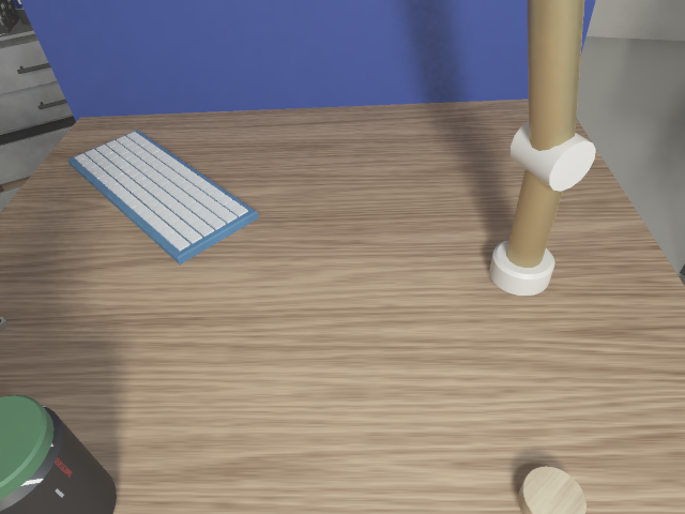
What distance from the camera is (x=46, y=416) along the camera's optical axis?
1.167ft

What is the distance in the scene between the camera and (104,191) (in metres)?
0.763

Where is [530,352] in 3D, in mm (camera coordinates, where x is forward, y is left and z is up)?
(524, -197, -100)

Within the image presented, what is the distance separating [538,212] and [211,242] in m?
0.410

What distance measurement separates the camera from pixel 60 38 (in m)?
0.874

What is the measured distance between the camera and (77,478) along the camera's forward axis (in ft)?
1.228

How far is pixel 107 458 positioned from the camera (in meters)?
0.465

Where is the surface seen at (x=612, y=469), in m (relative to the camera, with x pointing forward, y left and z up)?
(0.432, -0.234, -0.184)

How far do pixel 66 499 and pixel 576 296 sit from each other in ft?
1.749

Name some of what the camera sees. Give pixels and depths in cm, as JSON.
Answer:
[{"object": "keyboard", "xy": [163, 195], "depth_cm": 74.0}]

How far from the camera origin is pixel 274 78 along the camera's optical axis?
0.915m

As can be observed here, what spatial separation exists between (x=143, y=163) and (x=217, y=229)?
0.230 m

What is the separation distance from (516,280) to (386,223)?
0.654 feet

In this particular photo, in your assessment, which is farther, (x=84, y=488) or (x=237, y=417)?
(x=237, y=417)

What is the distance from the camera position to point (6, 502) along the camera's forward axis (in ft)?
1.075

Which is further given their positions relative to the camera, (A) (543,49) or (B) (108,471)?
(B) (108,471)

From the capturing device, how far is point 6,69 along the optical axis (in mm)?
1324

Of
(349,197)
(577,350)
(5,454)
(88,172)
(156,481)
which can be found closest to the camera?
(5,454)
